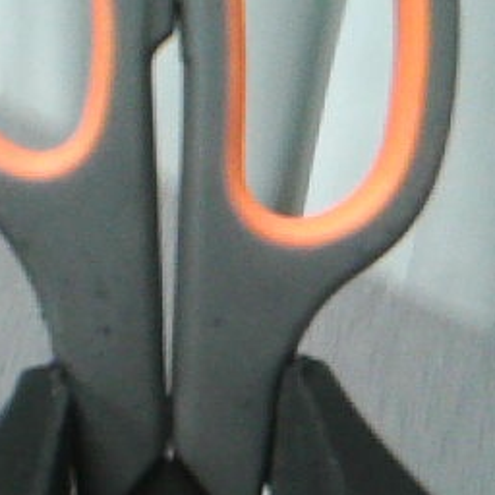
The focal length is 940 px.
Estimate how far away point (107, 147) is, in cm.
12.1
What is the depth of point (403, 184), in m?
0.13
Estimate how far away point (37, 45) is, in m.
0.62
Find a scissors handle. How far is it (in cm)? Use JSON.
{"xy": [256, 267], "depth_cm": 12.5}
